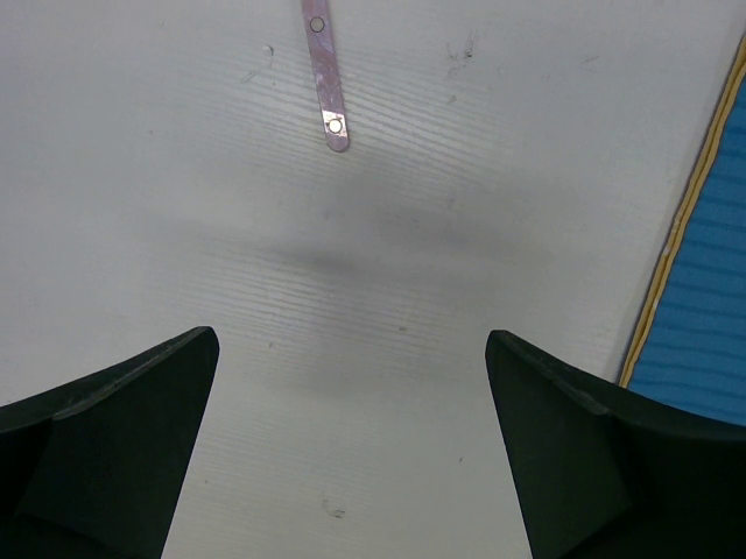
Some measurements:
Question: How far in the gripper's pointing direction does the pink utensil handle lie beyond the fingertips, in cm?
Answer: 14.9

Question: hand lined up w/ the pink utensil handle to within 3 centimeters?
Answer: no

